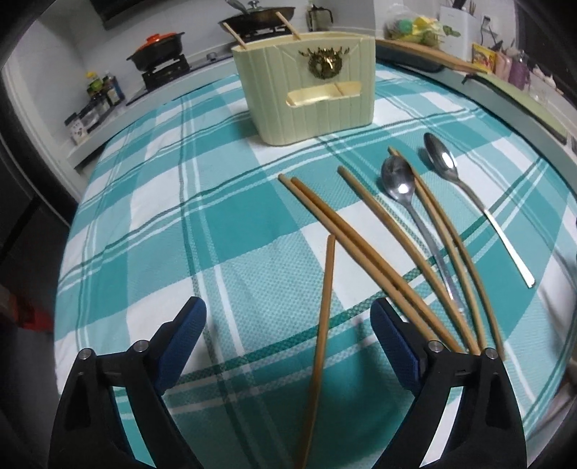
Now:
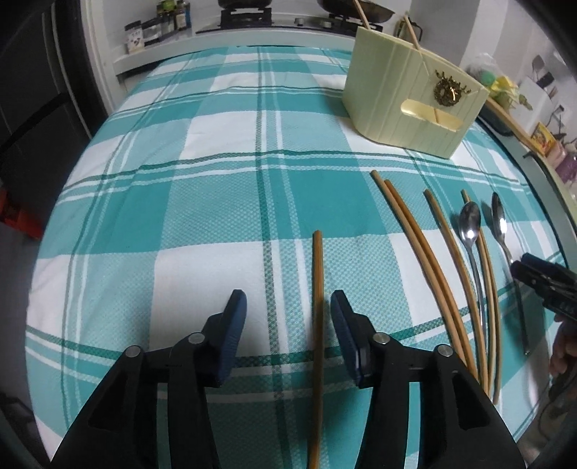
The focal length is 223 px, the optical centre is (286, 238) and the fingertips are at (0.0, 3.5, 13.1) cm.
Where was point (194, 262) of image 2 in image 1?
[150, 308]
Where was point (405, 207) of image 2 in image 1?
[314, 195]
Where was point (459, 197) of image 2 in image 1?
[386, 156]
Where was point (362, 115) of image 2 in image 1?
[261, 127]
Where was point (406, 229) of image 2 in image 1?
[319, 216]
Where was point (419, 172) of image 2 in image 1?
[333, 153]
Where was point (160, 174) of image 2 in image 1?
[119, 248]
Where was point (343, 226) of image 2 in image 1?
[255, 238]
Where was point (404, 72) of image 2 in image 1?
[270, 71]
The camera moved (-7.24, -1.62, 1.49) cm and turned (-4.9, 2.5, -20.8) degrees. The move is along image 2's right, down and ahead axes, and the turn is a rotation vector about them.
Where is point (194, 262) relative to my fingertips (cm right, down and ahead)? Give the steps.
Same point in image 1: (150, 308)
Lens distortion: too large to triangulate
Depth ~ 14.0 cm
Right of the camera ~ -6.2 cm
Down from the camera ~ 1.6 cm
Offset = (right, down, depth) - fingertips = (-6.2, 1.6, 14.0) - (0.0, 3.5, 13.1) = (-6.2, -1.9, 0.9) cm
Would the fingertips close on that exact spot? no
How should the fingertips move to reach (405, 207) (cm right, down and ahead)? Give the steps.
Same point in image 1: (314, 195)
Lens distortion: too large to triangulate
Depth ~ 17.4 cm
Right of the camera ~ 10.4 cm
Down from the camera ~ -2.8 cm
Offset = (right, down, depth) - fingertips = (10.4, -2.8, 17.4) - (0.0, 3.5, 13.1) = (10.4, -6.3, 4.3) cm
Would the fingertips close on that exact spot? no
